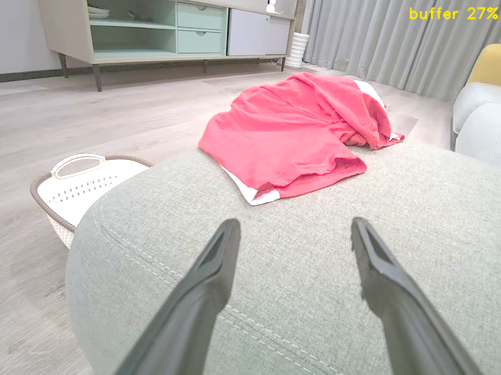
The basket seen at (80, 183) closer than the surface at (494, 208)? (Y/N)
N
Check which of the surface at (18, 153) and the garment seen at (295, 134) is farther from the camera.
The surface at (18, 153).
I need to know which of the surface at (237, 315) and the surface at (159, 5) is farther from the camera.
the surface at (159, 5)
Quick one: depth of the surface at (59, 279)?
62.2 centimetres from the camera.
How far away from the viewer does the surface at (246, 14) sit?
About 223.8 centimetres.
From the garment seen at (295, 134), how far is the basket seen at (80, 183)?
Around 57.7 centimetres.
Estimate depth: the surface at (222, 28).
213.6 centimetres from the camera.
